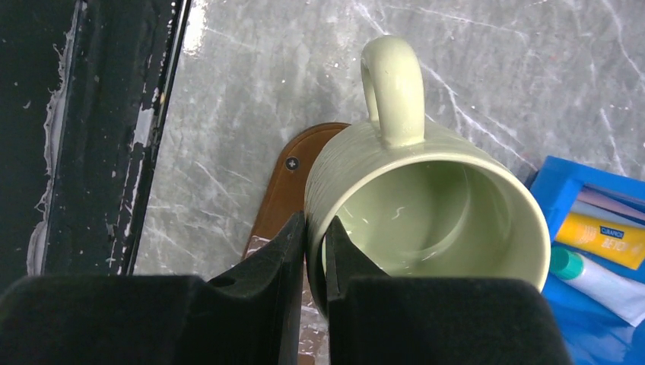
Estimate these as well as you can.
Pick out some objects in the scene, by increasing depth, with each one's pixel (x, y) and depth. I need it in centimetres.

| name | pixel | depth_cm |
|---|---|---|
| brown wooden board | [285, 192] | 26.2 |
| yellow tube | [621, 244] | 31.9 |
| blue plastic bin | [592, 334] | 32.0 |
| white tube | [624, 296] | 33.2 |

